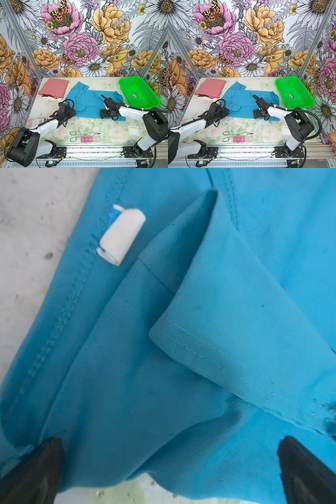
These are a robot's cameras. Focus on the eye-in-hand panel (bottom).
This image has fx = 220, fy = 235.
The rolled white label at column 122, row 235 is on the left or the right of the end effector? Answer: left
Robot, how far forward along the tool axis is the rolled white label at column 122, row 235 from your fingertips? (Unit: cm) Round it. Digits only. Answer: 5
